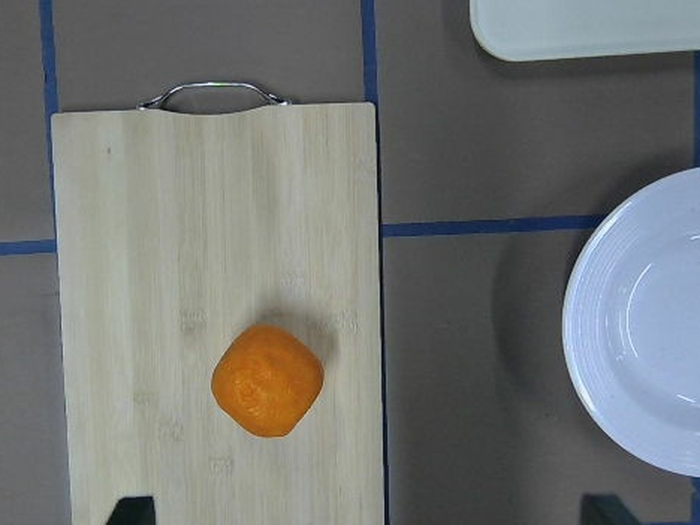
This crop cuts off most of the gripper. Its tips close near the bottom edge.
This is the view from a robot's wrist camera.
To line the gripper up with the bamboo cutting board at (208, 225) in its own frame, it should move 0.09 m to the left and 0.05 m up.
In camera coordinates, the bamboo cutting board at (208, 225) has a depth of 0.52 m.
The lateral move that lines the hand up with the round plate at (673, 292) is 0.26 m to the right.
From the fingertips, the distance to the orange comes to 0.31 m.
